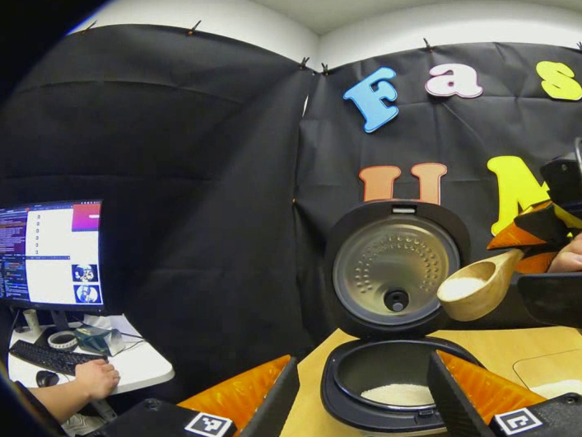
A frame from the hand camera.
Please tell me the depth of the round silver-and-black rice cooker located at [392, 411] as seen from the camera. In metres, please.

0.170 metres

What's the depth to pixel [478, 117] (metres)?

0.656 metres

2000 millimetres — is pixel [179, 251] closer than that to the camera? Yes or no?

yes

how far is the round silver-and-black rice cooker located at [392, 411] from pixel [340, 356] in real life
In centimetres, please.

12.8 centimetres

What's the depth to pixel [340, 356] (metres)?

0.296 metres

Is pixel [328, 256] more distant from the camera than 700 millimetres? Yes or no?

no

